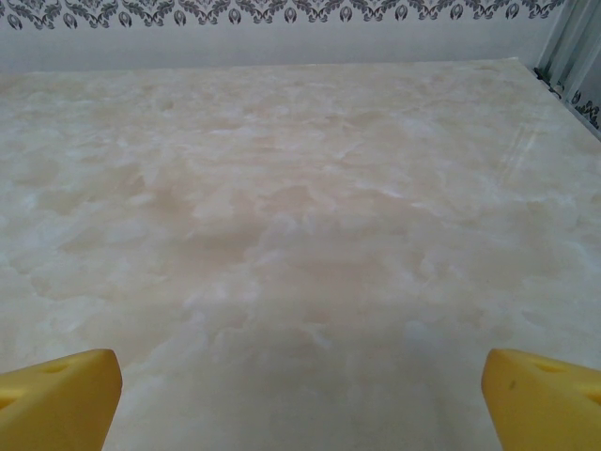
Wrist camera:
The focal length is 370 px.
**Question:** camera to the spot at <178, 404> distance pls
(Unit: centimetres) No need to be exact. Just the number.
**Answer:** 17

**Question:** What distance is the spot at <57, 122> from the camera at? (Unit: centimetres) No need to be exact. Just the number.
**Answer:** 33

**Question:** Estimate depth: the spot at <2, 316>. (Unit: centimetres) No need to be exact. Just the number.
**Answer:** 20

**Question:** Report the point-to-point distance between the spot at <448, 174> and the spot at <2, 316>. (Unit: centimetres) No need to be exact. Just the number.
**Answer:** 30

**Question:** Estimate the real-world distance between the spot at <158, 95> and the spot at <140, 75>. (Unit: centimetres) No need to be exact. Just the number.
**Answer:** 6

**Question:** How far off is the spot at <140, 75> from whoever took this picture? (Unit: centimetres) No need to be exact. Just the number.
**Answer:** 40

**Question:** How far does the spot at <394, 115> sit from the spot at <57, 122>? (Unit: centimetres) No need to be exact. Just the number.
**Answer:** 31

